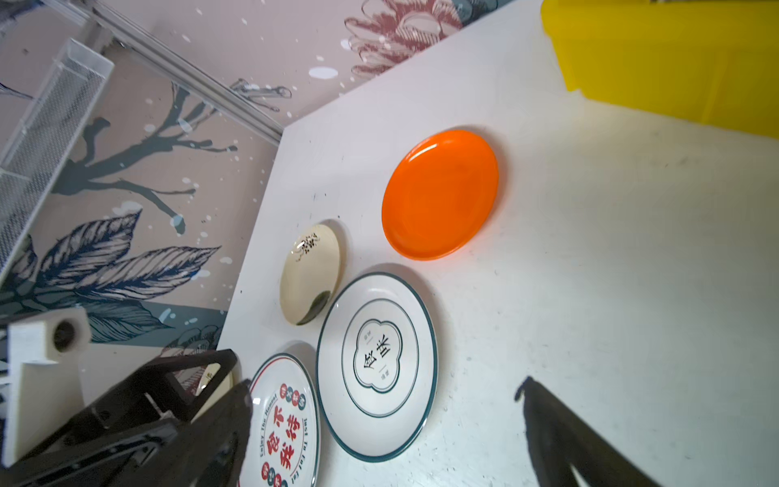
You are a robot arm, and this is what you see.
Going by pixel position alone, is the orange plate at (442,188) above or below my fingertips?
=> above
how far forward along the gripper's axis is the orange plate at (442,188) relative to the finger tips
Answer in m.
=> approximately 0.260 m
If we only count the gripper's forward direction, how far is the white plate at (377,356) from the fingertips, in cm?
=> approximately 17.1 cm
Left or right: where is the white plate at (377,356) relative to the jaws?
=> left
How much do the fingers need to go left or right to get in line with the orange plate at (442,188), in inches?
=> right by 2.5 in
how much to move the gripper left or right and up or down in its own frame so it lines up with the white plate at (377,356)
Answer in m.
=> left by 0.013 m, down by 0.172 m
